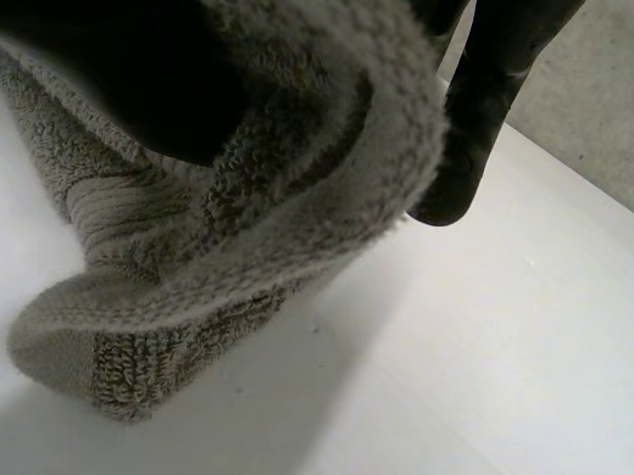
Q1. How far is the surface at (x=626, y=160) located from the surface at (x=611, y=40)?
A1. ~0.140 m

Q2. How far off is the surface at (x=624, y=116) from whoever took this picture?
A2. ~0.580 m

Q3. Could you tell me how far apart the surface at (x=560, y=66) and the surface at (x=628, y=68) really are?
A3. ~0.070 m

